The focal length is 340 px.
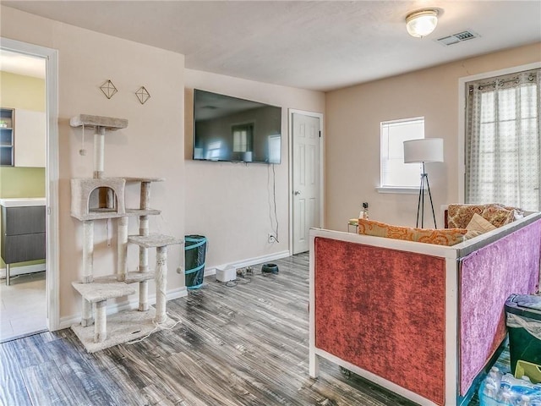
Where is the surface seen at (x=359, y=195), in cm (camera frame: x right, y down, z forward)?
(132, -11, 497)

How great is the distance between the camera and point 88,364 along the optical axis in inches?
86.8

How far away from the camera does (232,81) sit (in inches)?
169

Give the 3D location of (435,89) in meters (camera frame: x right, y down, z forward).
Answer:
(2.01, -1.38, 4.09)

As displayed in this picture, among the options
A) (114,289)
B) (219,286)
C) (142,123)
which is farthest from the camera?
(219,286)

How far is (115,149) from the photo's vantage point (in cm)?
300

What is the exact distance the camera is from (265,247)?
4809mm

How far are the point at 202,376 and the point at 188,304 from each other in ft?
4.06

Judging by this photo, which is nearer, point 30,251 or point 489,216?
point 489,216

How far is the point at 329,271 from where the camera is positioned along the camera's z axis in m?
1.88

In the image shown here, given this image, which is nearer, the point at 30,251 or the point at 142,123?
the point at 142,123

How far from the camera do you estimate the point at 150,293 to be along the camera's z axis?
3.27m

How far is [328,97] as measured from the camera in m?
5.35

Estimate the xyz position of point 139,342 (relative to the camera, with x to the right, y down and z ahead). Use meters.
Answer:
(-0.97, 1.03, 2.48)

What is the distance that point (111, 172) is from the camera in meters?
2.97

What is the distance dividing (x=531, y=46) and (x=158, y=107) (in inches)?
149

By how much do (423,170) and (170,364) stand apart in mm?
3605

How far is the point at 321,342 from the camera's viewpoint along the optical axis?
1.97 metres

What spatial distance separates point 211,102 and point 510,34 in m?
3.04

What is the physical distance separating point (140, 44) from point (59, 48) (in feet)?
2.25

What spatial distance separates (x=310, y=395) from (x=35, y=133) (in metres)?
4.31

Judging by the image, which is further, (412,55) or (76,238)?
(412,55)

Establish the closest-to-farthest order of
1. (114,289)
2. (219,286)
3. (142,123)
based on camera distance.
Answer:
1. (114,289)
2. (142,123)
3. (219,286)
